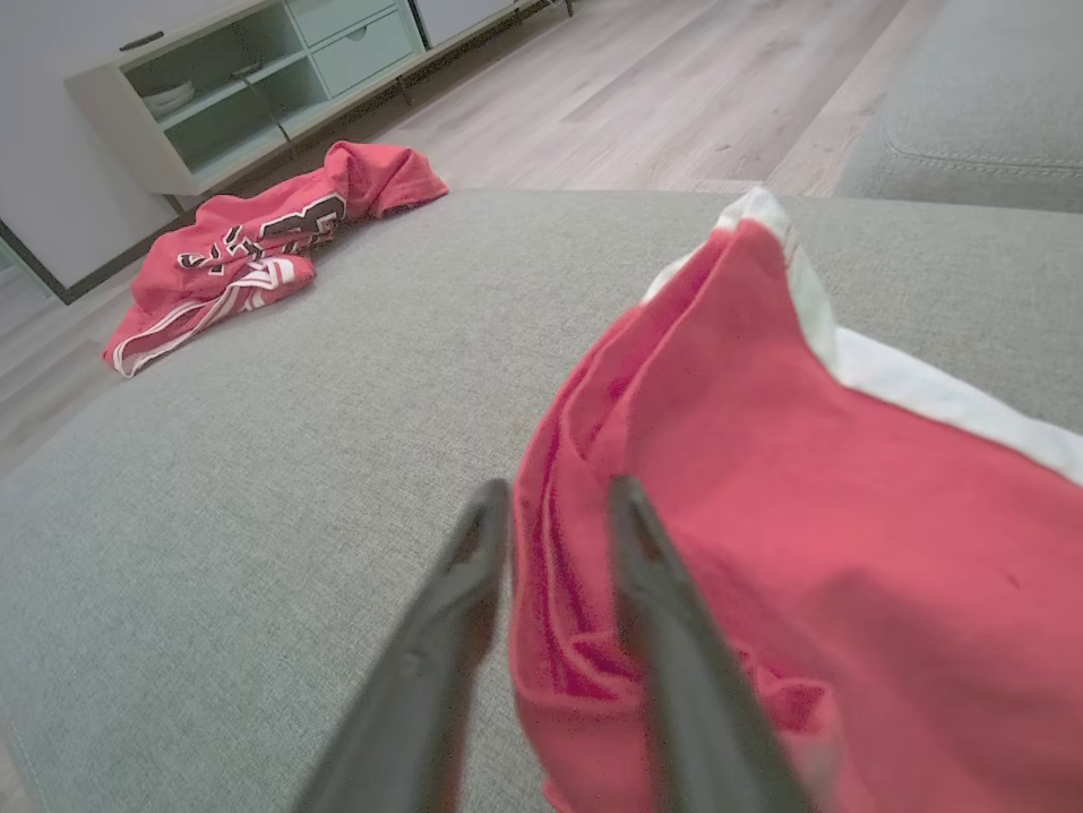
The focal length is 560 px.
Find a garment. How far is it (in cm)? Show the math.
Position in the image: (229, 265)
Endpoints: (130, 308), (424, 157)
Apparent span = sqrt((424 - 130)^2 + (308 - 157)^2) = 331 px
True span ≈ 28.0 cm
Depth = focal length * true span / apparent span = 560 * 28.0 / 331 = 47.4 cm
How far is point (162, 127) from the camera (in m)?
1.521
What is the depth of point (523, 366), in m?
0.272
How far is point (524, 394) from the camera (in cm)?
25.7
